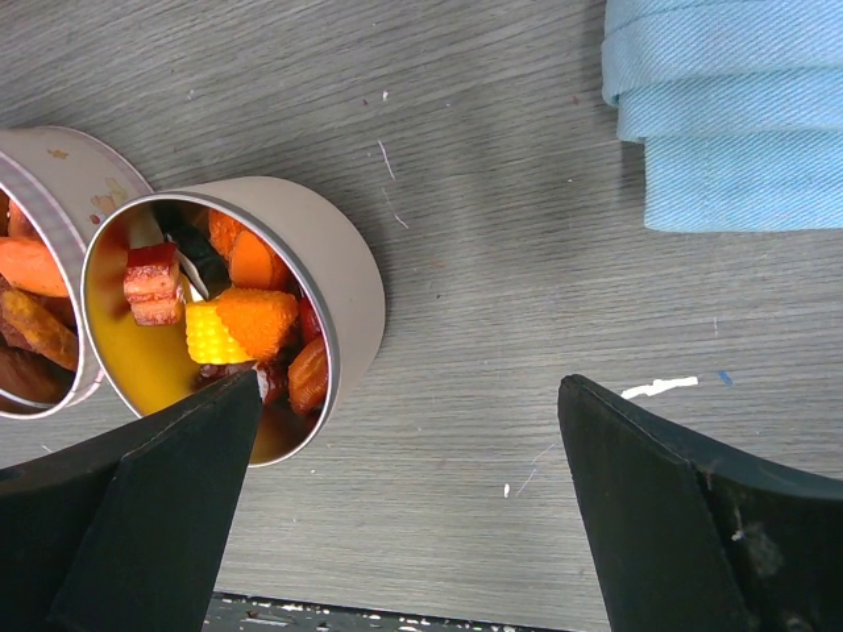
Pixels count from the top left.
**Question:** Which way must you shift to be aligned with the food at column 28, row 263: left or right? Return JSON.
**Answer:** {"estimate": "left"}

**Question:** How far is the food at column 28, row 263 in front of your fingers, counting only the gripper's forward direction in inches? Return JSON.
**Answer:** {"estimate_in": 3.5}

